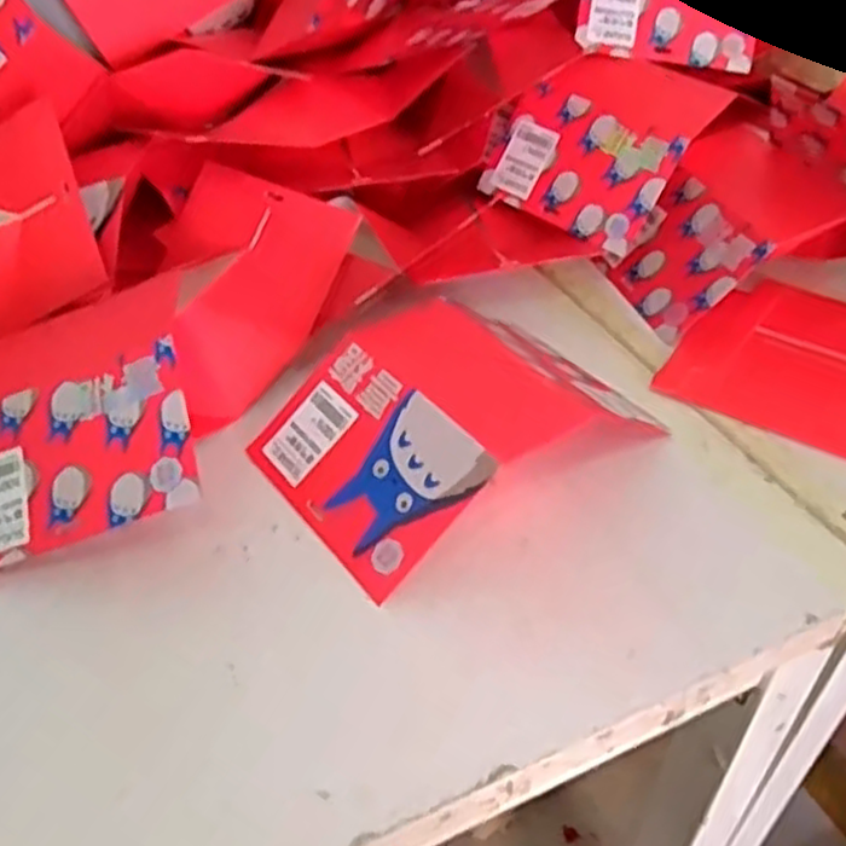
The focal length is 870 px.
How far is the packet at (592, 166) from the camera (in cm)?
69.6
